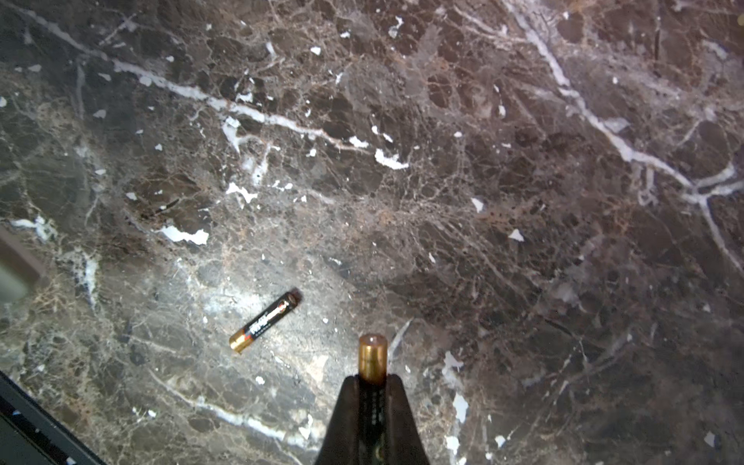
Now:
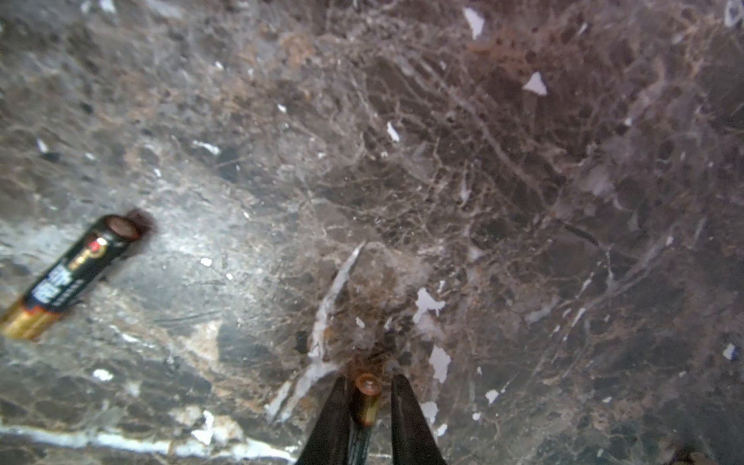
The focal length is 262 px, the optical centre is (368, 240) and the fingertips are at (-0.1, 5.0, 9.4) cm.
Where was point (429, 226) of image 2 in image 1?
[453, 312]
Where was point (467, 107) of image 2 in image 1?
[475, 246]
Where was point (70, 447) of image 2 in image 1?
[233, 424]
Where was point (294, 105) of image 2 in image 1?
[380, 243]
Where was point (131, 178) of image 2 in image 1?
[297, 274]
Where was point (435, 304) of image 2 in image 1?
[457, 363]
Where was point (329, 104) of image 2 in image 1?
[398, 243]
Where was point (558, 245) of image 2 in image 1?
[541, 332]
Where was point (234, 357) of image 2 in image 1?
[331, 380]
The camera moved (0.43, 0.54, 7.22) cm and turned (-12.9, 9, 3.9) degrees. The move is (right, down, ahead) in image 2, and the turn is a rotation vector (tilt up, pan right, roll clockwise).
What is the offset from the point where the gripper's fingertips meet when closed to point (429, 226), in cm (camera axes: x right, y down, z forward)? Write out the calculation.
Match in image 1: (453, 312)
Lens distortion: small, but non-square pixels can throw off triangulation
Depth ~ 9.2 cm
Right of the camera = (x - centre x) * depth / focal length = (429 - 368) * 9.2 / 262 = 2.1 cm
Down from the camera = (y - centre y) * depth / focal length = (226 - 240) * 9.2 / 262 = -0.5 cm
Offset = (right, down, depth) - fingertips = (2.1, -0.5, 9.2) - (-0.1, 5.0, 9.4) = (2.2, -5.5, -0.2) cm
Between the fingers? no
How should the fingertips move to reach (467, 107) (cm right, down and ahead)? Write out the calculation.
Match in image 1: (475, 246)
Lens distortion: small, but non-square pixels can throw off triangulation
Depth ~ 8.6 cm
Right of the camera ~ 3.3 cm
Down from the camera ~ -4.1 cm
Offset = (right, down, depth) - fingertips = (3.3, -4.1, 8.6) - (-0.1, 5.0, 9.4) = (3.4, -9.1, -0.8) cm
Between the fingers? no
